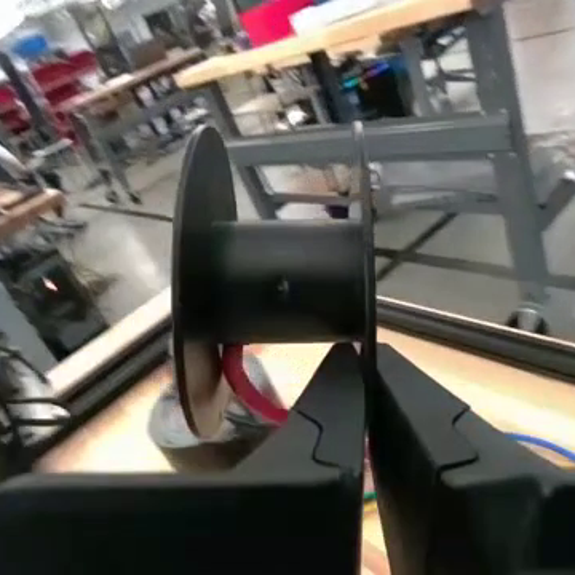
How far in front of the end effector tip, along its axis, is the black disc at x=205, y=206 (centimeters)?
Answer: about 2.4 cm
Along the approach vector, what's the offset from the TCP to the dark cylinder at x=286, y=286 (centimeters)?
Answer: about 1.5 cm
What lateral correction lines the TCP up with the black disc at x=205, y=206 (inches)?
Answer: 1.4 in to the left
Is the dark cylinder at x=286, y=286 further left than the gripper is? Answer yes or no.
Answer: yes
